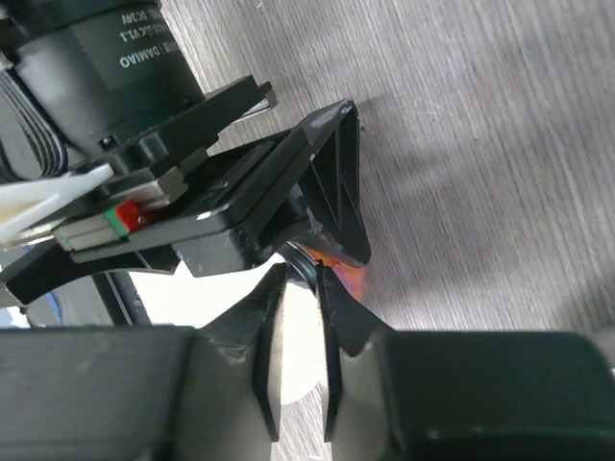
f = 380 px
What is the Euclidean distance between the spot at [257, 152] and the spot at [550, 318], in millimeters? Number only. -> 162
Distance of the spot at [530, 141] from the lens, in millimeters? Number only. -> 163
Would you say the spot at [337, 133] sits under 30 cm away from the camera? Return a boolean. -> true
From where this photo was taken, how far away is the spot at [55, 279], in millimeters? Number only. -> 143
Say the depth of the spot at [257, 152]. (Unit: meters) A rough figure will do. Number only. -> 0.11
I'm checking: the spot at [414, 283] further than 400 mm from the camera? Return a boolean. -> false
